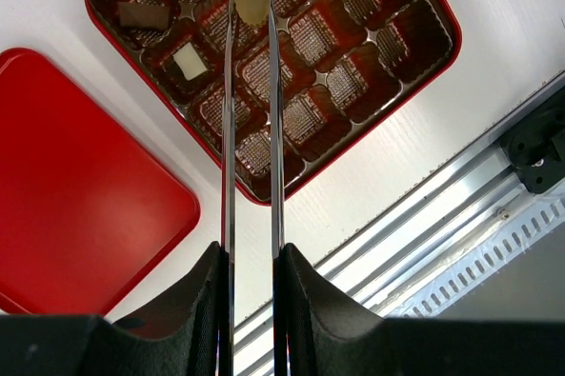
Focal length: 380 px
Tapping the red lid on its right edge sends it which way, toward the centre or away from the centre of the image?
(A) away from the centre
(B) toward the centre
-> (A) away from the centre
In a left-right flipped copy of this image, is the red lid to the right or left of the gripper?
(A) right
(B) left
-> (A) right
